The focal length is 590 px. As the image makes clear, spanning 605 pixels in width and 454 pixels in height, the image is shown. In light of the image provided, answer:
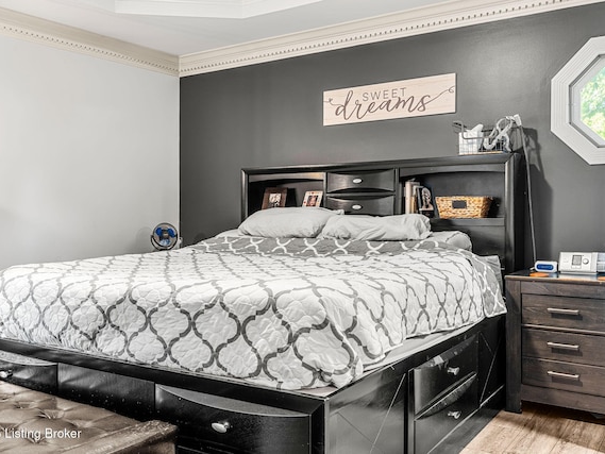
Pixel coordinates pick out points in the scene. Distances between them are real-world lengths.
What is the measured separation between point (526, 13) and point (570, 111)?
665 mm

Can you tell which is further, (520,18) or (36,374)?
(520,18)

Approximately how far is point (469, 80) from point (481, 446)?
225 centimetres

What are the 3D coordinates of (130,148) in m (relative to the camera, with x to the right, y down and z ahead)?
(-1.38, -0.63, 4.70)

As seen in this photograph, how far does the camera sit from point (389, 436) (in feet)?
6.62

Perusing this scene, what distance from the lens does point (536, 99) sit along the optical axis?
11.5 ft

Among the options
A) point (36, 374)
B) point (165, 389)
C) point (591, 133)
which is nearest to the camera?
point (165, 389)

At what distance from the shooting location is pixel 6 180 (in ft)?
12.7

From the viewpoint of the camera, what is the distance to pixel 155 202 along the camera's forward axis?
4944mm

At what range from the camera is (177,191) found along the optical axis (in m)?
5.17

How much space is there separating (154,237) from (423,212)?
6.96ft

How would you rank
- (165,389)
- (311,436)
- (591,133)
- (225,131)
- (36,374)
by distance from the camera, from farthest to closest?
(225,131) → (591,133) → (36,374) → (165,389) → (311,436)

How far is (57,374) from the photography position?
2329 mm

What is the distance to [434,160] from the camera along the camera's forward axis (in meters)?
3.57

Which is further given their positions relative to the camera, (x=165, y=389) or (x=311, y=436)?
(x=165, y=389)

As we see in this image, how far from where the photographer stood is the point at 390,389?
79.4 inches

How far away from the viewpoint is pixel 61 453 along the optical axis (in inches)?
62.5

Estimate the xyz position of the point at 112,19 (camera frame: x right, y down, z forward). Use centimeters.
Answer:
(-134, -145, 411)

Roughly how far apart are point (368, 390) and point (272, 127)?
10.2 feet

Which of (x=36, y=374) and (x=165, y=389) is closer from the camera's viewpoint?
(x=165, y=389)

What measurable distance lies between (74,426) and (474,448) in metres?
1.70

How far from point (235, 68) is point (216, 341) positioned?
3389 millimetres

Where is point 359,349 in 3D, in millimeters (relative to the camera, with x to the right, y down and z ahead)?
(180, 383, 1836)
